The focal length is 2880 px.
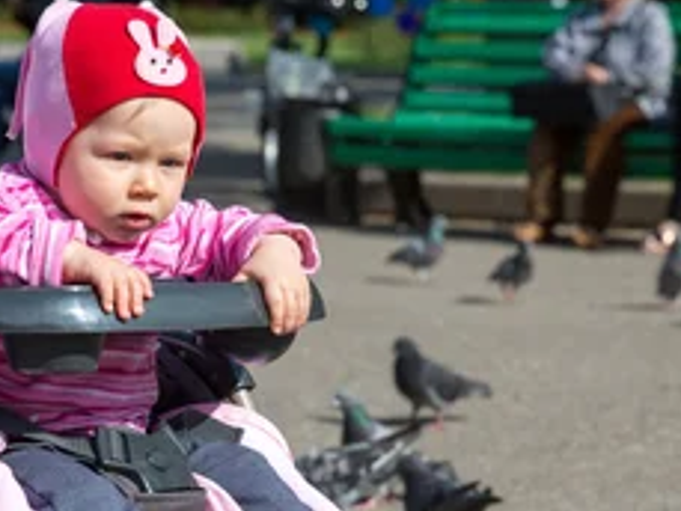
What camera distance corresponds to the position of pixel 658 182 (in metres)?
17.3

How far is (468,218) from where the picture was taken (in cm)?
1801

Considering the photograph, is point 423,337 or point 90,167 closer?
point 90,167

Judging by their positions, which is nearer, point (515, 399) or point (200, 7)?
point (515, 399)

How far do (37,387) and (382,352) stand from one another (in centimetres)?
752

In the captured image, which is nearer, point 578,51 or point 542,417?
point 542,417

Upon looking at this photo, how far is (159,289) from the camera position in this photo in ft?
12.8

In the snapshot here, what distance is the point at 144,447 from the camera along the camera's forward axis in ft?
13.3

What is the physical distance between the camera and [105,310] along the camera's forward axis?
382 cm

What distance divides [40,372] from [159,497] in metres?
0.25

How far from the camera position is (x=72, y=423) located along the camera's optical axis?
4.11 m

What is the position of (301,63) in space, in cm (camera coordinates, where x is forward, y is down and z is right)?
(1845, -123, -25)

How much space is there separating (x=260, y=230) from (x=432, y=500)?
3.49 meters

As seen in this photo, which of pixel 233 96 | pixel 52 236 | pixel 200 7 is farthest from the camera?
pixel 200 7

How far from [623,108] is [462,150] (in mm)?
1450

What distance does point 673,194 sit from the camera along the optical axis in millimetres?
16026

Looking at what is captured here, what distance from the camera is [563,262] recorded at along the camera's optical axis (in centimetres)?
1542

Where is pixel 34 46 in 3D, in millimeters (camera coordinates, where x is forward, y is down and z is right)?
(4123, -300, -438)

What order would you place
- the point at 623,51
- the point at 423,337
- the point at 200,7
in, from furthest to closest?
the point at 200,7, the point at 623,51, the point at 423,337

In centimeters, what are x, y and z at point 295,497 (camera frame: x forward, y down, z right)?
(412, 35, -6)

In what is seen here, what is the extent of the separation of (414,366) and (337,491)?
1626mm

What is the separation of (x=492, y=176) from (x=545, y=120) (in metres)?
2.29

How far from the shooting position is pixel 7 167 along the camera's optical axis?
14.1 feet
